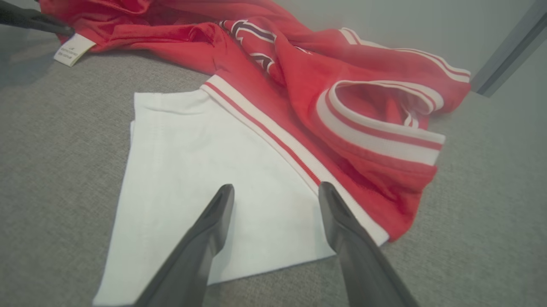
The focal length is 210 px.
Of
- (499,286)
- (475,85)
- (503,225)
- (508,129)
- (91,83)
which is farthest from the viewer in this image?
(475,85)

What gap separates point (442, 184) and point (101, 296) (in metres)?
0.197

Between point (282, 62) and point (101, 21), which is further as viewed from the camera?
point (101, 21)

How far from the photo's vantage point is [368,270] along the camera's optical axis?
0.063 meters

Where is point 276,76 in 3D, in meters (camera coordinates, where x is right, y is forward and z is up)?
(0.003, 0.160, 0.071)

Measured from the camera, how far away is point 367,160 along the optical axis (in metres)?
0.108

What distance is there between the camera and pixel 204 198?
114 mm

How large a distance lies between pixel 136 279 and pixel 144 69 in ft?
0.545

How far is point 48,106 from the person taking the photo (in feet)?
0.473

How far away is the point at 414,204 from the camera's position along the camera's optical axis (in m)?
0.109

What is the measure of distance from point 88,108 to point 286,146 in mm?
142

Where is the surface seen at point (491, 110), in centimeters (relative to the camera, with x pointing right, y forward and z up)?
(24.0, 22.0, 6.6)

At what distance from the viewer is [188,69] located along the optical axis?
0.602ft

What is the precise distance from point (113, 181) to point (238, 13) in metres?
0.191

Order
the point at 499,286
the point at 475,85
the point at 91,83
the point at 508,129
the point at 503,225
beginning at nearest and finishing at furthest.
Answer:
the point at 499,286
the point at 503,225
the point at 91,83
the point at 508,129
the point at 475,85

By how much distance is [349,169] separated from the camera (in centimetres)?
12.4

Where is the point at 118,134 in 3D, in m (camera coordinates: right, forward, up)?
(-0.099, 0.134, 0.023)

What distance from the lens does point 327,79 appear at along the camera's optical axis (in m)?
0.159

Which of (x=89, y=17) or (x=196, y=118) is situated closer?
(x=196, y=118)

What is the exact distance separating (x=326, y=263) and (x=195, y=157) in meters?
0.092

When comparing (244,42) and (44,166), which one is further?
(244,42)

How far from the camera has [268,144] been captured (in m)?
0.135

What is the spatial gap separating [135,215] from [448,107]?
0.246 meters
